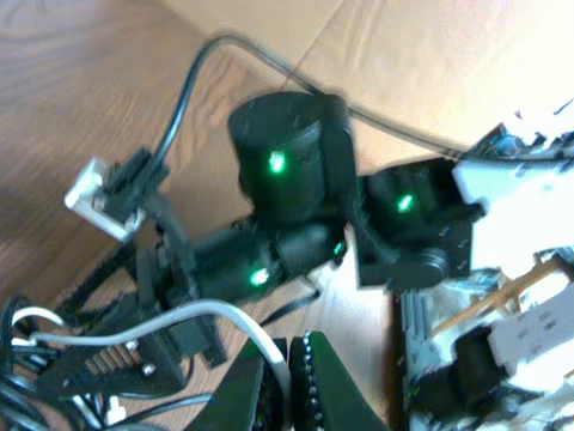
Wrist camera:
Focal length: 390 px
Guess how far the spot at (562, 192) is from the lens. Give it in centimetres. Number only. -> 22.5
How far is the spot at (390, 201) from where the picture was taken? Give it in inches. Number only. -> 9.8
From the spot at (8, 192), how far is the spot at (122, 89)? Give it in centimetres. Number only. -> 24.9
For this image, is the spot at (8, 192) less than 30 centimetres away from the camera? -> No
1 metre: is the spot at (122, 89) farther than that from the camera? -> No
